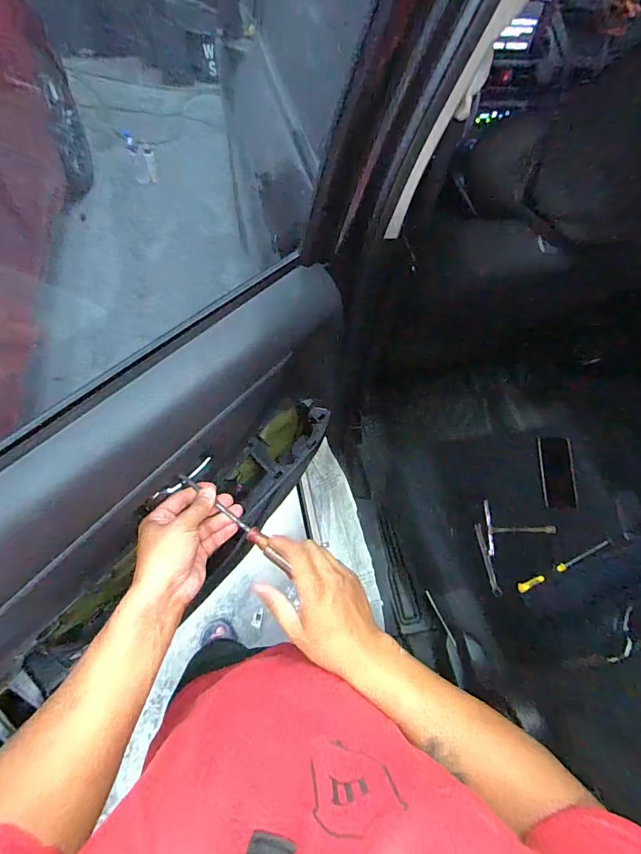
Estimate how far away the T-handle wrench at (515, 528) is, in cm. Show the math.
Edges: (486, 528), (556, 528)
True size across the line of sight ~ 15.0 cm
Apparent size = 556 - 486 = 70 px
Focal length ~ 400 px
Depth = focal length * true size / apparent size = 400 * 15.0 / 70 = 85.7 cm
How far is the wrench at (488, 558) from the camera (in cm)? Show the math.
Edges: (485, 512), (495, 595)
True size across the line of sight ~ 17.3 cm
Apparent size = sqrt((495 - 485)**2 + (595 - 512)**2) = 84 px
Depth = focal length * true size / apparent size = 400 * 17.3 / 84 = 82.4 cm
